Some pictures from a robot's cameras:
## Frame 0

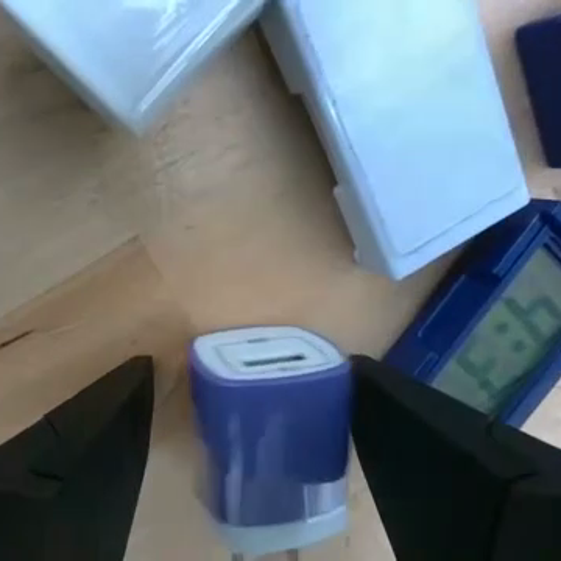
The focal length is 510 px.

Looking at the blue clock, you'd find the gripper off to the left in this shot.
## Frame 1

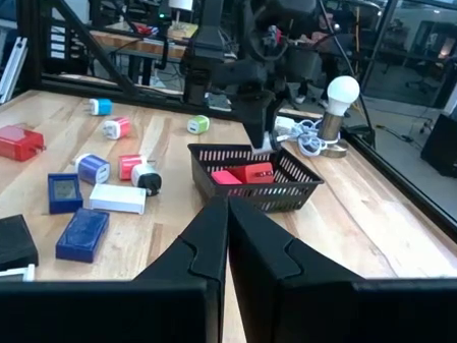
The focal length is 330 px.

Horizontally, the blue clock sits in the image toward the left.
